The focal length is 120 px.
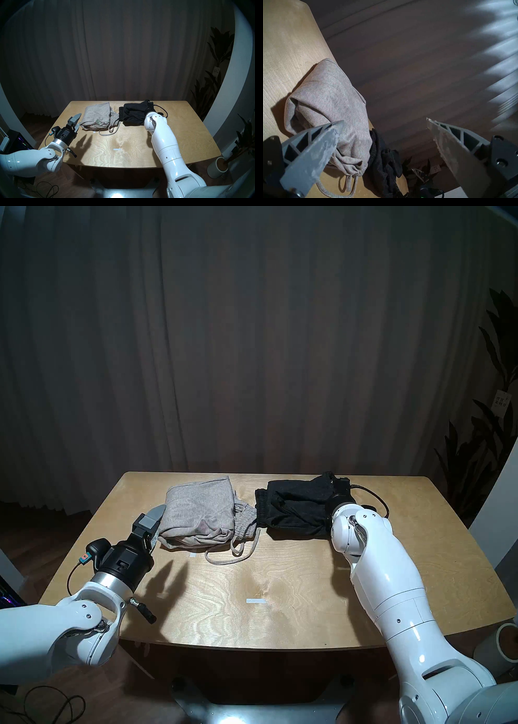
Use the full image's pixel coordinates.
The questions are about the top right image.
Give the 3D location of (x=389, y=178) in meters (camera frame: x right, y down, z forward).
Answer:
(-0.004, 0.278, 0.405)

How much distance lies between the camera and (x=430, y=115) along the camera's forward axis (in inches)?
50.69

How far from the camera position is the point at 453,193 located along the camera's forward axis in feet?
2.689

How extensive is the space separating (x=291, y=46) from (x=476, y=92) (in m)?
1.576

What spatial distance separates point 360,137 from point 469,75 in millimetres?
1293

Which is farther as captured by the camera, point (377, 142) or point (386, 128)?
point (386, 128)

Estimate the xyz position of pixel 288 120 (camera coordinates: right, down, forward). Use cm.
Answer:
(-14.8, 3.3, 15.3)

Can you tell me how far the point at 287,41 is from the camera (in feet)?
0.731

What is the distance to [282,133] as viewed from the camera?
159 millimetres

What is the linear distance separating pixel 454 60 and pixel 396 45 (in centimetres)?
58.2

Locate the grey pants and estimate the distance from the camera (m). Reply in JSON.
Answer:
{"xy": [329, 97], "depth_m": 0.192}

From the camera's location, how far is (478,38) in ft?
3.285

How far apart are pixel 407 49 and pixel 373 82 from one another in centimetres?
41.1

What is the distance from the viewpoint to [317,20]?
75.5cm

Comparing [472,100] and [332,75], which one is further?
[472,100]

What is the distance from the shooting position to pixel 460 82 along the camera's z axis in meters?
1.172

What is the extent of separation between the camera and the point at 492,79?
1.227m

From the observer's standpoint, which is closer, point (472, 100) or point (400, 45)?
point (400, 45)
